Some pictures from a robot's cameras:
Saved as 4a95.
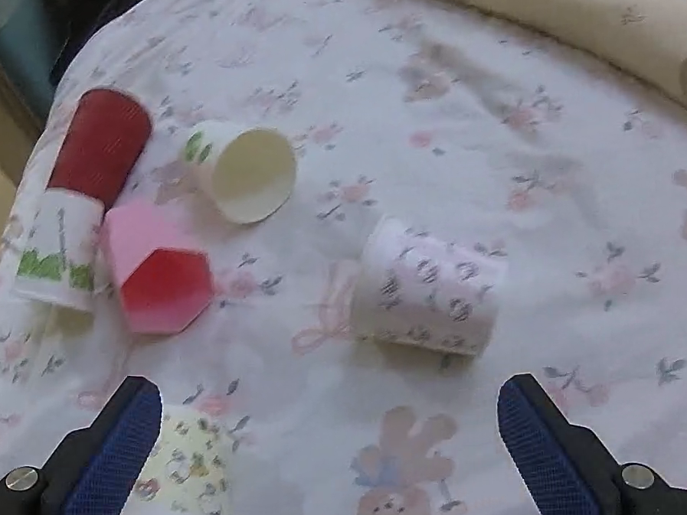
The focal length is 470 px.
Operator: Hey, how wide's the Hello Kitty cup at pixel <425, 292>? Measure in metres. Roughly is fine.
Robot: roughly 0.07 meters
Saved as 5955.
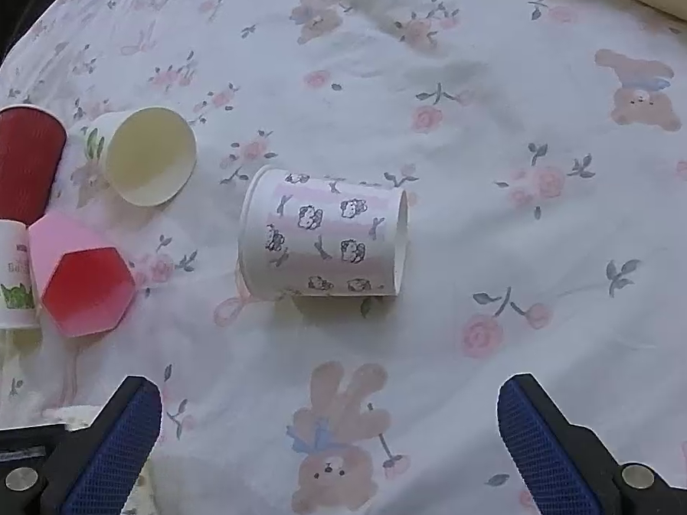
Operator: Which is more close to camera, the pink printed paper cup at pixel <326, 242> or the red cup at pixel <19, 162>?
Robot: the pink printed paper cup
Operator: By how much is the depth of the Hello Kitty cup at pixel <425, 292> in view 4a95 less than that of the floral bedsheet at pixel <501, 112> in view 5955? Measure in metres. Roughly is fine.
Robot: 0.04 meters
